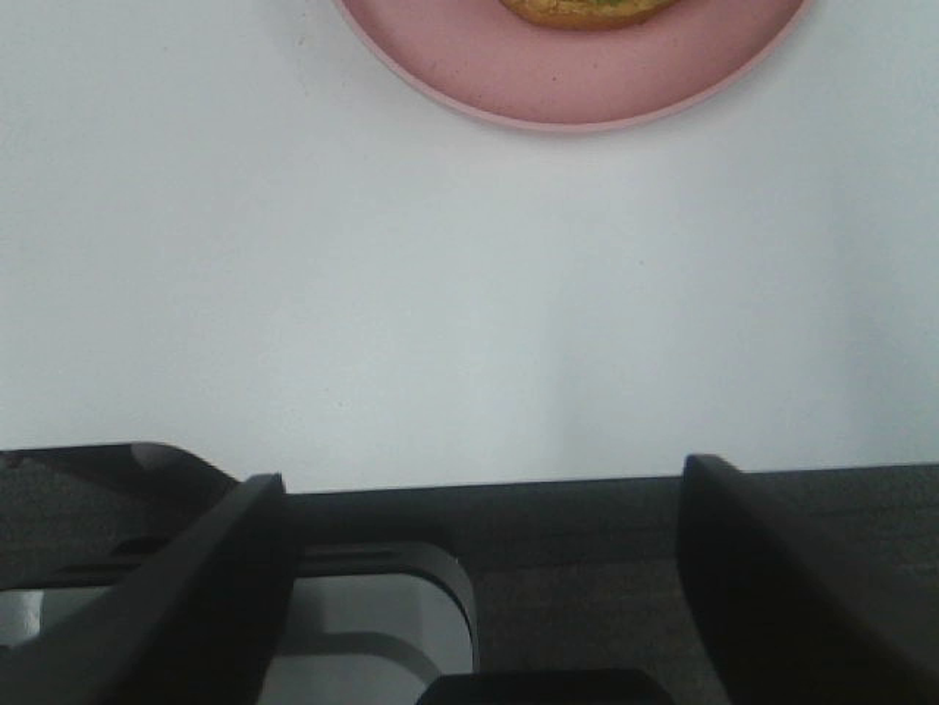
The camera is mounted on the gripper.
Does the pink plate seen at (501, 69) lie left or right of the jaws? Answer: Right
Where along the depth axis is the pink plate, counting from the camera in mm? Answer: About 297mm
Measure how far the pink plate sits above or below the gripper's centerline in the wrist view. (in mm) Answer: Up by 63mm
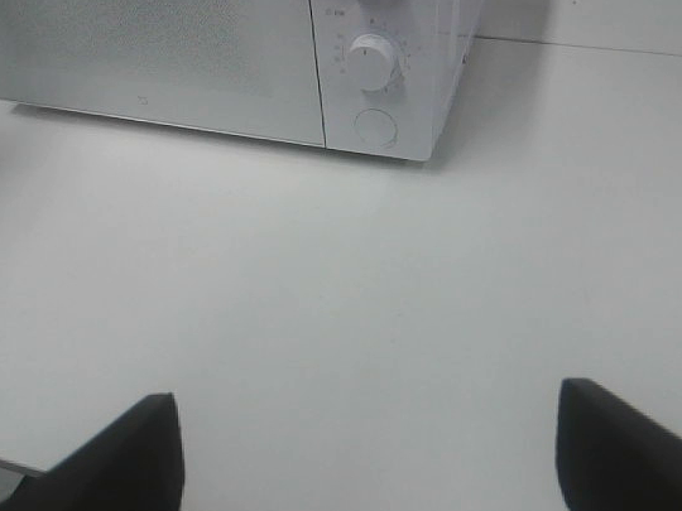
Does the round button seen at (375, 126) lie left or right of the jaws? Answer: Right
Where along the depth axis is the round button seen at (375, 126), counting from the camera in mm? Answer: About 518mm
Measure how far the timer knob seen at (373, 57) sits above or below the gripper's centerline in the wrist view. (in mm) Answer: Up by 49mm
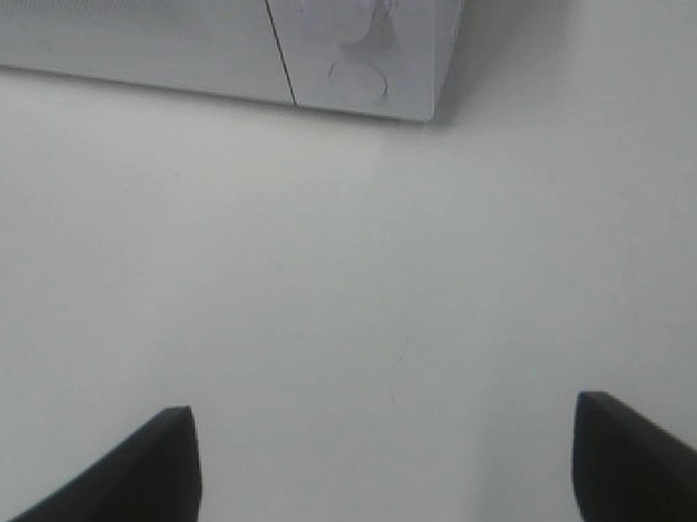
Where along the depth axis is the round button seen at (360, 84), counting from the camera in mm? Answer: About 382mm
Measure how far the round button seen at (360, 84) sits above or below the gripper's centerline in the wrist view. (in mm) Answer: Up by 46mm
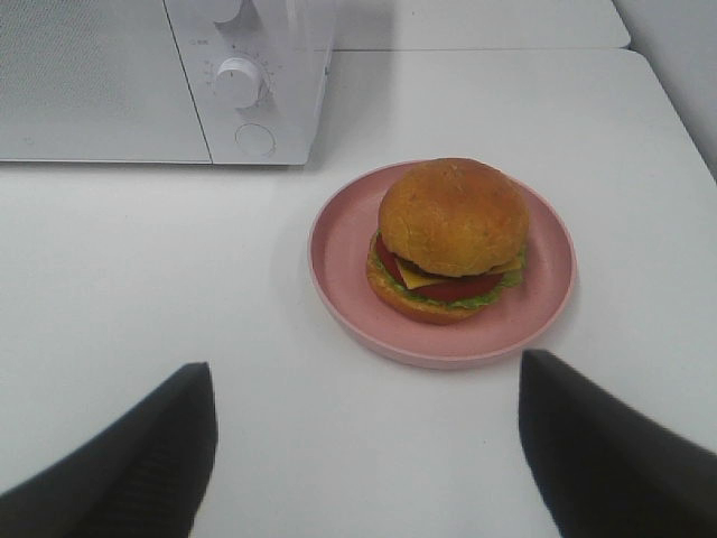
Where along the depth axis is the burger, counting from the camera in mm? Answer: About 369mm
Measure how far the timer knob seen at (240, 84) sits above or below the gripper's centerline in the wrist view. (in mm) Answer: Up by 34mm
